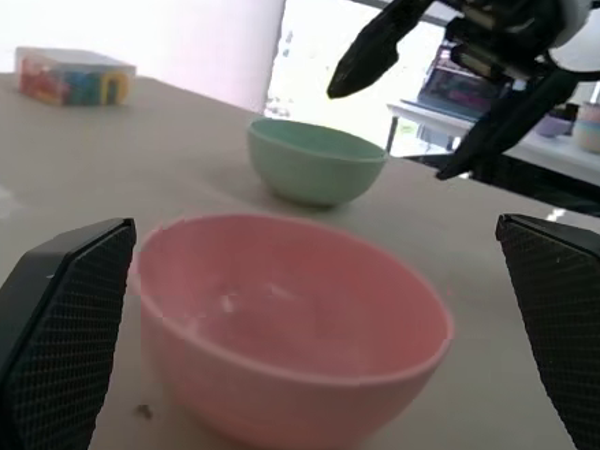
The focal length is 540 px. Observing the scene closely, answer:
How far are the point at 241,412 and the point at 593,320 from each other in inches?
5.09

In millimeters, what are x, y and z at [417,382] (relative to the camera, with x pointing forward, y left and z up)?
(197, -41, -56)

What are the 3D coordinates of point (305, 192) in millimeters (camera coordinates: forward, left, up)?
(465, -4, 29)

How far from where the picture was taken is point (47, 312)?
66 millimetres

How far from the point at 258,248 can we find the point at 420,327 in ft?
0.319

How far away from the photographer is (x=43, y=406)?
6.5 cm

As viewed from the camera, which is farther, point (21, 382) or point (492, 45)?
point (492, 45)

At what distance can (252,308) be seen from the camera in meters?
0.291

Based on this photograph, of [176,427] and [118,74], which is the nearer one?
[176,427]

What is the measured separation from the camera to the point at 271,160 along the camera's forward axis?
451 mm

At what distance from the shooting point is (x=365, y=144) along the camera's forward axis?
0.532m

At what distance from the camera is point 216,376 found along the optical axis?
0.176m

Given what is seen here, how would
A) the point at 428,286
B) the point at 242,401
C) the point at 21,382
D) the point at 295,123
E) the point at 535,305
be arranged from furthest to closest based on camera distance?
the point at 295,123 → the point at 428,286 → the point at 242,401 → the point at 535,305 → the point at 21,382

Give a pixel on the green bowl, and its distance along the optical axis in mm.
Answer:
(316,160), 433 mm

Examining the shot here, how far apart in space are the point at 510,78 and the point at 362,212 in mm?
214

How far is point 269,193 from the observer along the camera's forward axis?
1.607 feet

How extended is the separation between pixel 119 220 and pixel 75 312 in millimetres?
27

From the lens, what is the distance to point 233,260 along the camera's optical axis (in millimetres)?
294
